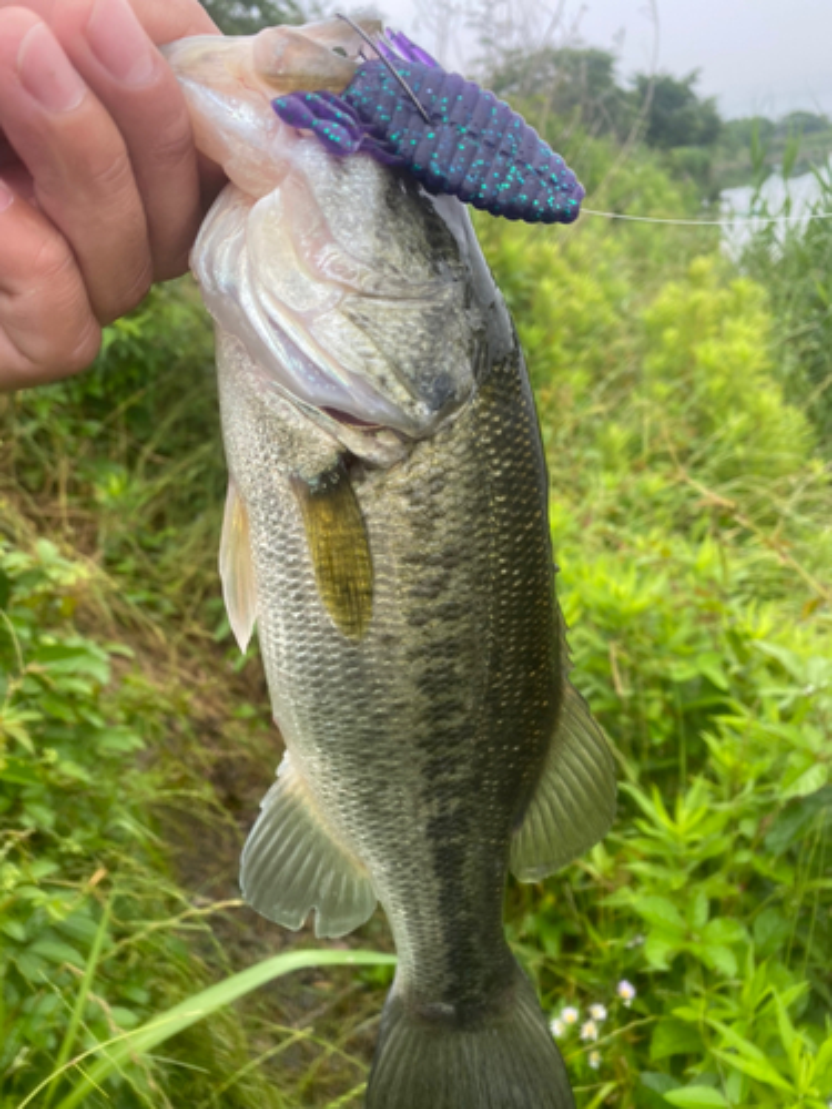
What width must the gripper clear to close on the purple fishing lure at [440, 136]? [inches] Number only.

1.0

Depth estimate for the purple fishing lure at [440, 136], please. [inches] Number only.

10.2

